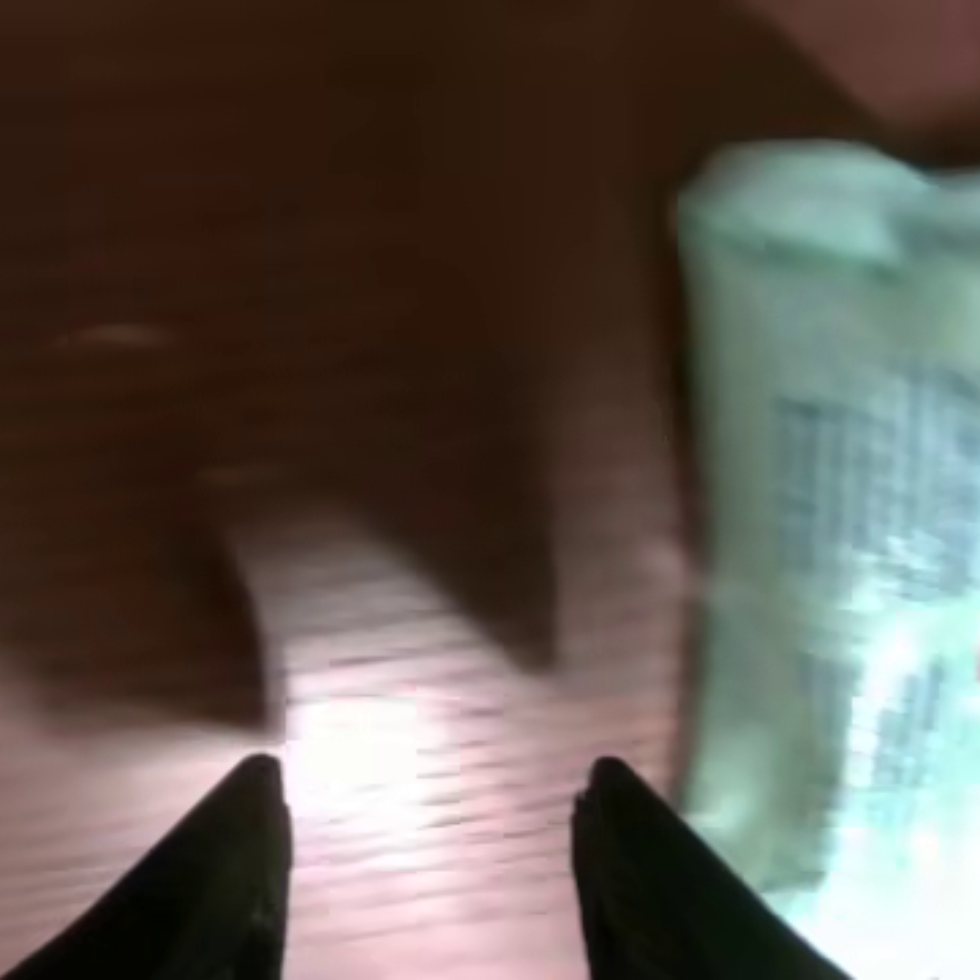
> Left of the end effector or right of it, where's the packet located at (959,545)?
right
